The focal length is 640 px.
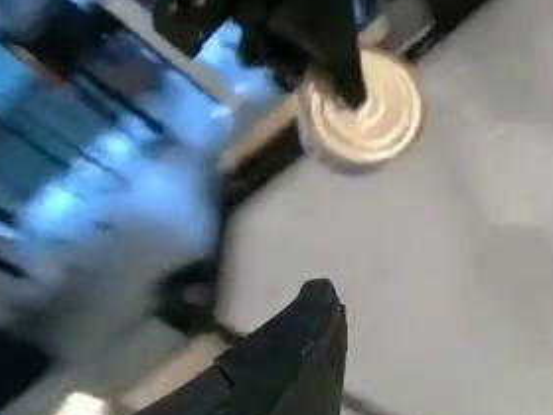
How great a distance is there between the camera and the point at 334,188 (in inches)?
25.99

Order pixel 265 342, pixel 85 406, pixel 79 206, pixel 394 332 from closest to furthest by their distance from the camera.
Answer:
1. pixel 265 342
2. pixel 85 406
3. pixel 394 332
4. pixel 79 206

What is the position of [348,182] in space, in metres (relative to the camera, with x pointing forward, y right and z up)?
(0.646, 0.075, 0.025)

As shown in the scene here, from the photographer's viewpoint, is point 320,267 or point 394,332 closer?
point 394,332

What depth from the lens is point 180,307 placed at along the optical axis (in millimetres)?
753

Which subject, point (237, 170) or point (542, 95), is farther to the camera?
point (237, 170)

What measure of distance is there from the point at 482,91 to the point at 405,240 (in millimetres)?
156

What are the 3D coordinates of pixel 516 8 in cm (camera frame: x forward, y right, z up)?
(58.9, 23.2, 19.4)

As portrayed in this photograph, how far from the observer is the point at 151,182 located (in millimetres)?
4349

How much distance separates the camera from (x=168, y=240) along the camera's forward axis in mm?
3528

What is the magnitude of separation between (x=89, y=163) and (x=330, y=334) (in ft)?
14.926

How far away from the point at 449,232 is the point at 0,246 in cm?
424.9

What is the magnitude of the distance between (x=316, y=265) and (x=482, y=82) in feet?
0.747

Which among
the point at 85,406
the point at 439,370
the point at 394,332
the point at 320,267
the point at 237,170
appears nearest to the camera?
the point at 85,406

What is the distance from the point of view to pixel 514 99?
50.7cm

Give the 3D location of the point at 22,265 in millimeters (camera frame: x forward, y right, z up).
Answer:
(4310, -1529, -360)

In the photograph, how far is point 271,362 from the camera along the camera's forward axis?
0.077m

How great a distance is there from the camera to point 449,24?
26.00 inches

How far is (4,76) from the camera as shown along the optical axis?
13.950 ft

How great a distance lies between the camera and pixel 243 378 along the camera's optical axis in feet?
0.240

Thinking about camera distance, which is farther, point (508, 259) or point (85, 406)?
point (508, 259)

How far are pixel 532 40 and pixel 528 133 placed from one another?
0.121m

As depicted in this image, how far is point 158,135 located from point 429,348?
4.122 meters
